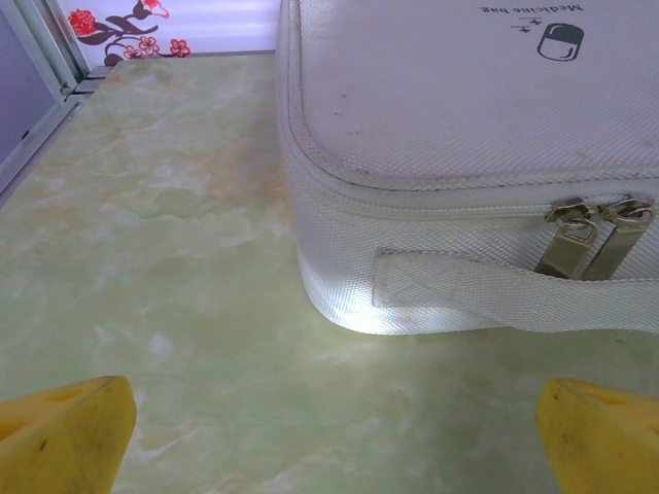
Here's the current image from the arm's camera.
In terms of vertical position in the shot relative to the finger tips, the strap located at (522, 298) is further up.
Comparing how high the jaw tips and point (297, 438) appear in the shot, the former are higher.
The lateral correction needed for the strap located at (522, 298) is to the right.
